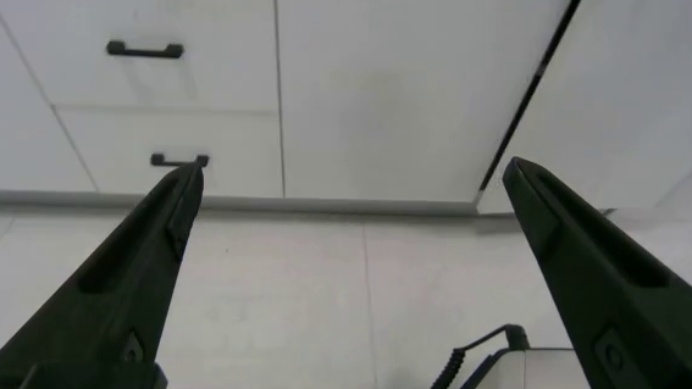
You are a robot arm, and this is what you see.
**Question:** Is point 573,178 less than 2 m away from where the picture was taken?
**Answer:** yes

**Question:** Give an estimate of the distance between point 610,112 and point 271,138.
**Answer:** 568 mm

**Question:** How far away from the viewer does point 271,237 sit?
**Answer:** Depth: 869 mm.

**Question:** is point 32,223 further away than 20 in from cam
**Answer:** yes

